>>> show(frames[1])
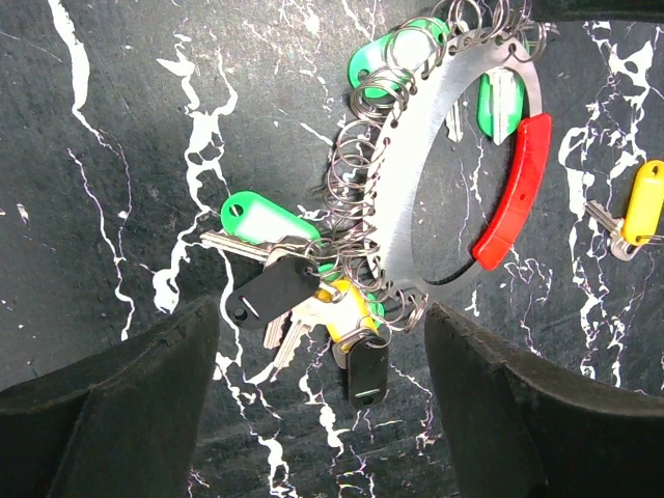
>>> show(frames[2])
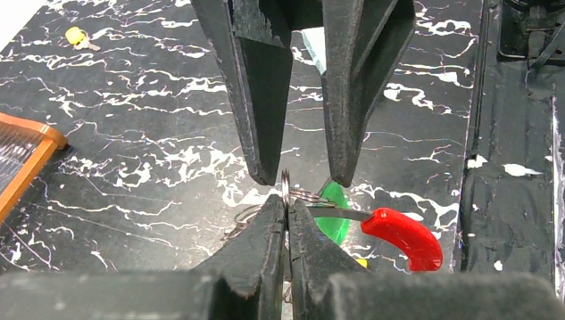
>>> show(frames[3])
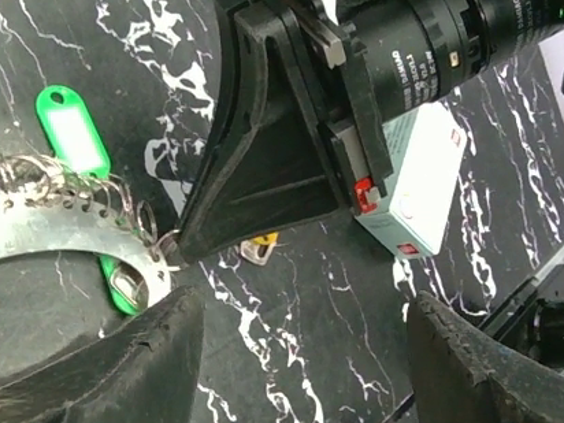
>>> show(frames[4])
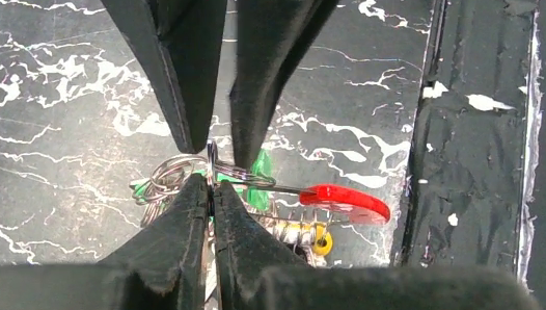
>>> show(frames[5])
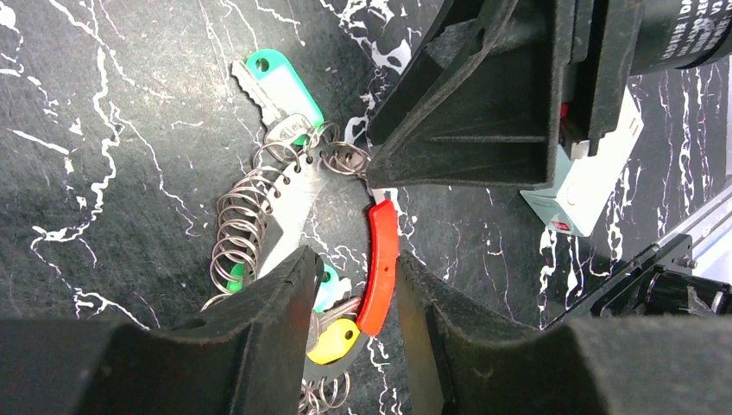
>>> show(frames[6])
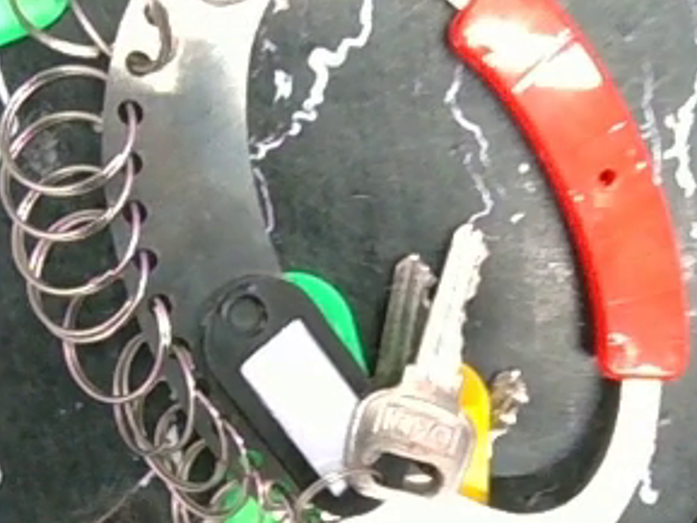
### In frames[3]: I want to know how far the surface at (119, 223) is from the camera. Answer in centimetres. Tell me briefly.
Looks like 27.6 centimetres.

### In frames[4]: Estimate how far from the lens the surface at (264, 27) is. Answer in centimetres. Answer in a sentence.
It's about 9.0 centimetres away.

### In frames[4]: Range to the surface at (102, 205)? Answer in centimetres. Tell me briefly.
Looks like 31.1 centimetres.

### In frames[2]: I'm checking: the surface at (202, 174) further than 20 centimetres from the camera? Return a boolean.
True

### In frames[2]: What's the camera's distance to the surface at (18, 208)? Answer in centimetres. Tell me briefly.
43.7 centimetres.

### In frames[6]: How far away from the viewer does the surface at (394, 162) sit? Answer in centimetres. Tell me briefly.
19.1 centimetres from the camera.

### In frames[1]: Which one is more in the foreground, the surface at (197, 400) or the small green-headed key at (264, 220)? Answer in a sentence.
It looks like the surface at (197, 400) is nearer.

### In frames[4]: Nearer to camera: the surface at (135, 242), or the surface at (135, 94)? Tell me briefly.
The surface at (135, 242).

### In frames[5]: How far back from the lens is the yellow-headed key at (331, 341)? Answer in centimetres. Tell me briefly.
21.2 centimetres, roughly.

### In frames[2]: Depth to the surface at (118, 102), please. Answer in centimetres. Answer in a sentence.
Its depth is about 49.4 centimetres.

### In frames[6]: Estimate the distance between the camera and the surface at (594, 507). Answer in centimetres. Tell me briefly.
Roughly 19.8 centimetres from the viewpoint.

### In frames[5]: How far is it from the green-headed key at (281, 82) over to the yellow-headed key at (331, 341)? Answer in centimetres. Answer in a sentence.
That's roughly 14.2 centimetres.

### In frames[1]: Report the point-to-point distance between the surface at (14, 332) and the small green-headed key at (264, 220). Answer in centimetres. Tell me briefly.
About 11.6 centimetres apart.

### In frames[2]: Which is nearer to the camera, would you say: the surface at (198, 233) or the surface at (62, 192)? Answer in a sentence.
The nearer one is the surface at (198, 233).

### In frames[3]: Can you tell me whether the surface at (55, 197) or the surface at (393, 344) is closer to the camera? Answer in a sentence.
It's the surface at (55, 197).

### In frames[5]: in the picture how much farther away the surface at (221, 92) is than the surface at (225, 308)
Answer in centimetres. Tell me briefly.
About 8.6 centimetres further away.

